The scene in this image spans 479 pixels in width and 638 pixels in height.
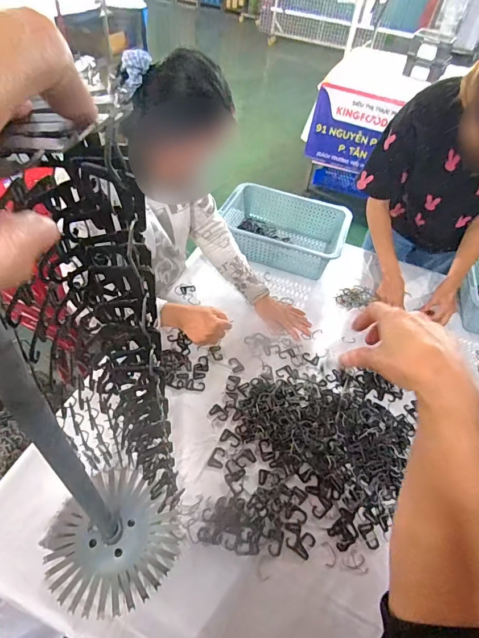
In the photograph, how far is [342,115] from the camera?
7.866 feet

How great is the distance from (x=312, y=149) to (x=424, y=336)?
103.02 inches

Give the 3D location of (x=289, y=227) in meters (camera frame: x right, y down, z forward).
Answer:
(0.175, -0.317, 1.324)

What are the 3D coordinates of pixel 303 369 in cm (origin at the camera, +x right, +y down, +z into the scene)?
(15.7, 12.5, 93.7)

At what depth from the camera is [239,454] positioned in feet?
2.56

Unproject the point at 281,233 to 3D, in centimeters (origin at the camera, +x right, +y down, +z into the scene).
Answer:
(14.8, -29.8, 132.7)

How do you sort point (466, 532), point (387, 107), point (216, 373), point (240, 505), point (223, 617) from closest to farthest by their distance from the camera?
point (466, 532)
point (223, 617)
point (240, 505)
point (216, 373)
point (387, 107)

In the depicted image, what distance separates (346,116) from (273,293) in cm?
182.5

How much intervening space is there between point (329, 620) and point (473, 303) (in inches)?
32.90

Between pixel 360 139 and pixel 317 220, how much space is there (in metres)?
1.45

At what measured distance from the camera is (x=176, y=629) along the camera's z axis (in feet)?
1.88

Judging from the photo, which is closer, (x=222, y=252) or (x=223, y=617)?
(x=223, y=617)

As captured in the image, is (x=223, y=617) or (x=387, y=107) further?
(x=387, y=107)

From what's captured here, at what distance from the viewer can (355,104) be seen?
2320mm

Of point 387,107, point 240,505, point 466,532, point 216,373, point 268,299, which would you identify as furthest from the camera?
point 387,107

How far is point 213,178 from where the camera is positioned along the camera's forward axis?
868 millimetres

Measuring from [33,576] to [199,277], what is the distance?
782 millimetres

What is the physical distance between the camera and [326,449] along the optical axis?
0.79 meters

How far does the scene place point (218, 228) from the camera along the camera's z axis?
102.7 cm

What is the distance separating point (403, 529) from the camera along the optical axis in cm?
30.1

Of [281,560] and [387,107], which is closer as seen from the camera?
[281,560]

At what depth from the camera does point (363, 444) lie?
2.630ft

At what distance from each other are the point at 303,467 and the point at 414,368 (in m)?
0.54
